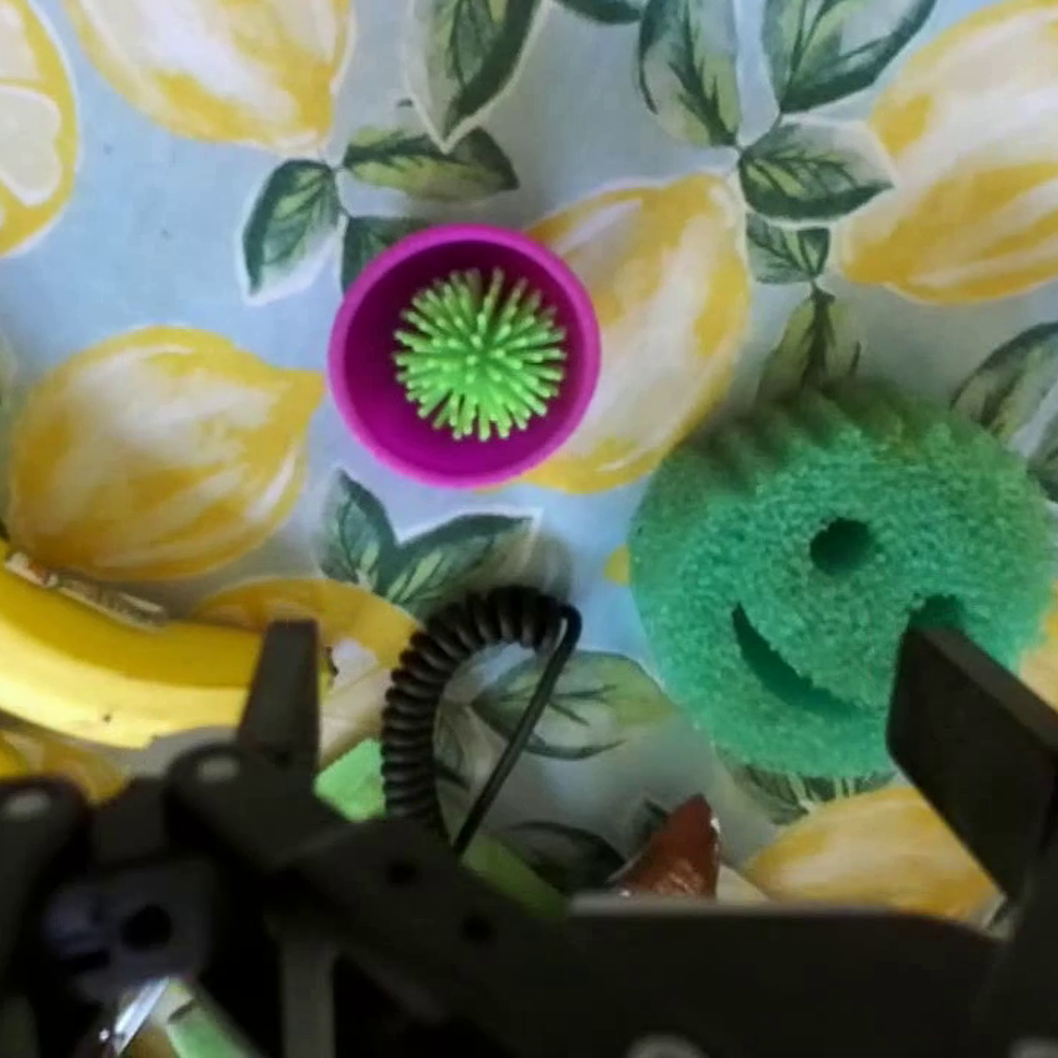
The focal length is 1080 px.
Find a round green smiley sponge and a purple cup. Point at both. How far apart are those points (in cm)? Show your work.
Round green smiley sponge: at (845, 519), depth: about 26.0 cm
Purple cup: at (459, 465), depth: about 25.6 cm
Difference in the image plane: about 9.4 cm
Depth difference = 26.0 - 25.6 = 0.4 cm
Distance = sqrt(difference in the image plane^2 + depth difference^2) = sqrt(9.4^2 + 0.4^2) = 9.4 cm
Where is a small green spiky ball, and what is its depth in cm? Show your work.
Pixel: (479, 343)
Edge pixels: (396, 355), (563, 355)
Size in pixels = 563 - 396 = 167 px
Physical size: about 3.9 cm
Depth = focal length * physical size / size in pixels = 1080 * 3.9 / 167 = 25.2 cm
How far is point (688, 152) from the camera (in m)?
0.252
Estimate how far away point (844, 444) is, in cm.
24.4
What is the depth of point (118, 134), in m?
0.252
